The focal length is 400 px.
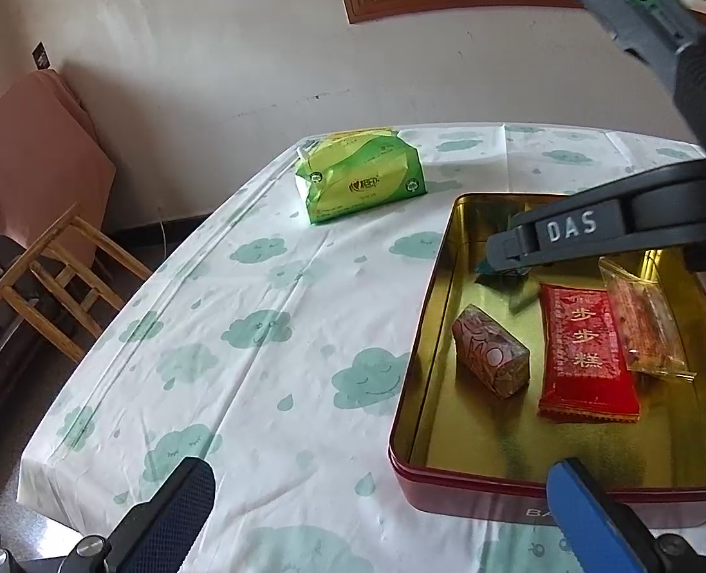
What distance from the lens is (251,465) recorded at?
0.223 m

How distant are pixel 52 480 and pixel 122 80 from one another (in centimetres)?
196.3

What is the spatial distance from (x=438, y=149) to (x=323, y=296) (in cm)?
32.9

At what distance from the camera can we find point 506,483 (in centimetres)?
13.4

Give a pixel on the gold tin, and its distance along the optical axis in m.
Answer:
(436,321), 0.236 m

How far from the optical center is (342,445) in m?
0.220

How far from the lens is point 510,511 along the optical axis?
5.79 inches

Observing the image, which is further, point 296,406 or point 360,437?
point 296,406

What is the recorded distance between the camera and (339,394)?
0.250 m

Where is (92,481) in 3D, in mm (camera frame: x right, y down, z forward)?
(-212, 143, 237)

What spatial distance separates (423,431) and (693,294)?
0.200m

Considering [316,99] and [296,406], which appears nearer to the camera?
[296,406]

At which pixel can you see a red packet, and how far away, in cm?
(587,353), 20.8 cm

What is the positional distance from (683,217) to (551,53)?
4.072ft

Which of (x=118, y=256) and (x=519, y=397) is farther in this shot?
(x=118, y=256)

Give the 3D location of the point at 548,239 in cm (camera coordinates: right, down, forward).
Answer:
(6.1, -1.6, 11.4)

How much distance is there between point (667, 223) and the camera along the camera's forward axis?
0.074m

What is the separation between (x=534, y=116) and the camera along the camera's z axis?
3.603ft

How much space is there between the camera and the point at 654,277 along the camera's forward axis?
0.254m
